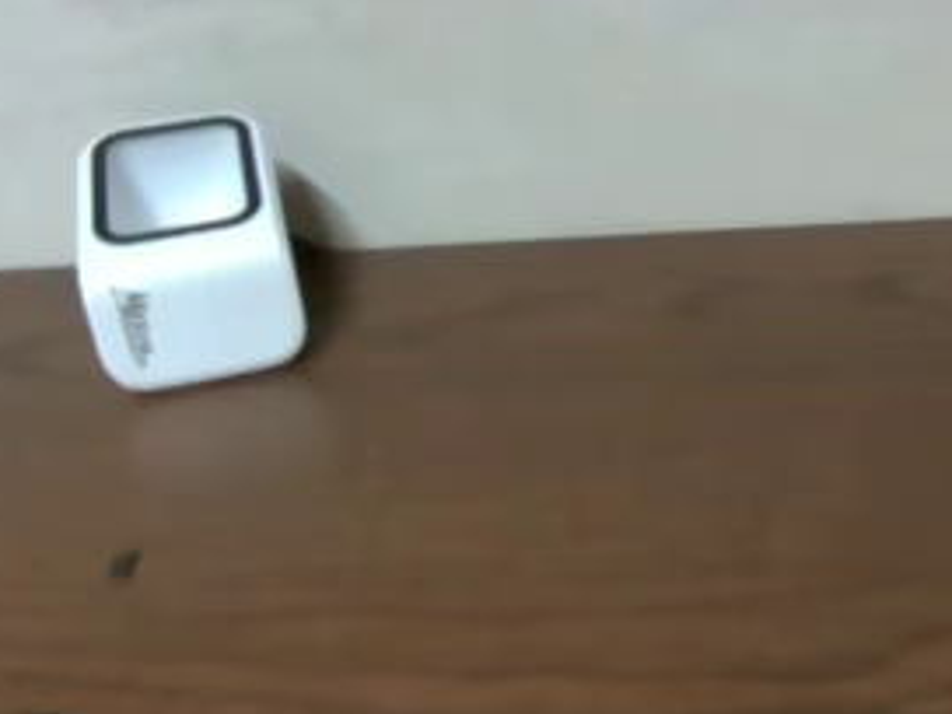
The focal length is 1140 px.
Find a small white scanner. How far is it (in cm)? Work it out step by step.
Position in the image: (194, 302)
Endpoints: (80, 273), (285, 230)
Span in pixels = sqrt((285 - 80)^2 + (273 - 230)^2) = 209 px
Real span: about 8.5 cm
Depth = focal length * real span / span in pixels = 1140 * 8.5 / 209 = 46.4 cm
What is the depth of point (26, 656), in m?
0.361
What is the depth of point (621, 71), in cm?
56.7
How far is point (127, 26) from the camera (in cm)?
55.8
